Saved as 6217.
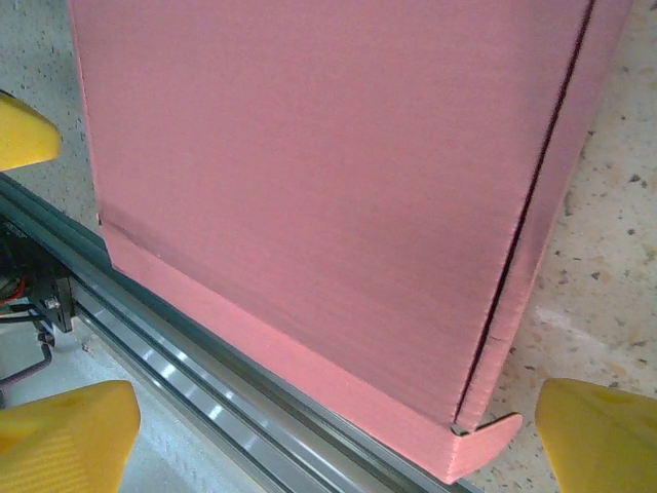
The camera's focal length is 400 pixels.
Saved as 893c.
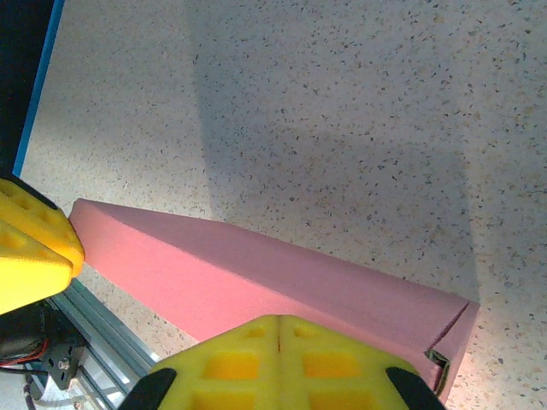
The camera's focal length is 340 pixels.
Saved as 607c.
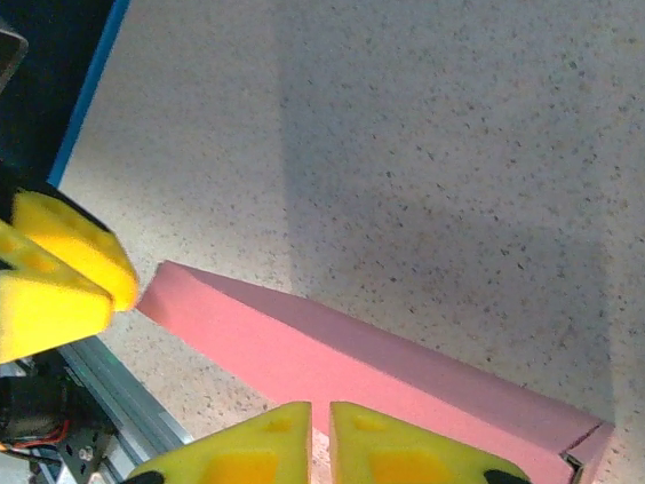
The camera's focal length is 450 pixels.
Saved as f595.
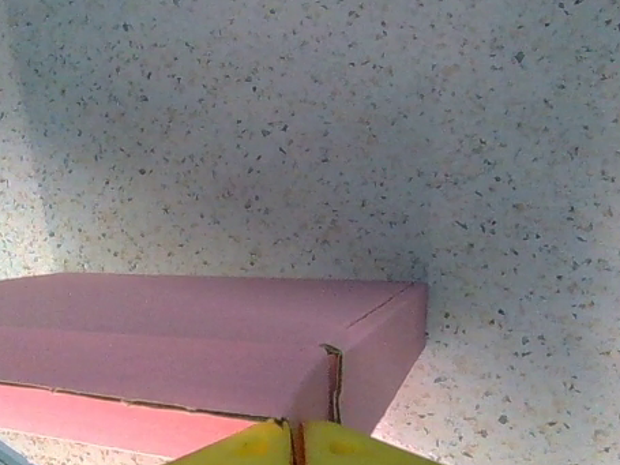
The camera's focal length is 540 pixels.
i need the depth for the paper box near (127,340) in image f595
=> It's about 5.2 in away.
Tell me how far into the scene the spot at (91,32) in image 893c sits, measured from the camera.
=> It's about 19.4 in away.
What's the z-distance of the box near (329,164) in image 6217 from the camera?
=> Maybe 4.5 in.
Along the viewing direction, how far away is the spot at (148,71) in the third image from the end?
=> That's 15.5 in.
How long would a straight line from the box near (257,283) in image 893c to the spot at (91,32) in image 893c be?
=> Roughly 21.6 in in a straight line.
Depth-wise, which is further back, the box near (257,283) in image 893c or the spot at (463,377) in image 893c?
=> The spot at (463,377) in image 893c is the more distant one.
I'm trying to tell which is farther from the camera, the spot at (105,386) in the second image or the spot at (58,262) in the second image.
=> It would be the spot at (105,386) in the second image.
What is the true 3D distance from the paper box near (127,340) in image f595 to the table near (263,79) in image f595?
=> ~6.0 in
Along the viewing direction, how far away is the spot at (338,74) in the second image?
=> Somewhere near 9.8 in.
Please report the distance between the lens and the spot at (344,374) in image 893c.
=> The spot at (344,374) in image 893c sits about 2.8 in away.
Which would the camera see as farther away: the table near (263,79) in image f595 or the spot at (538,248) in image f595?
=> Probably the table near (263,79) in image f595.
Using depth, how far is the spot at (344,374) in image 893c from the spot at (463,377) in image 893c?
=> Close to 6.1 in.
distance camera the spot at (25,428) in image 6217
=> About 2.7 in.
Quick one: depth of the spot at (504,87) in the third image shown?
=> 11.0 in or so.
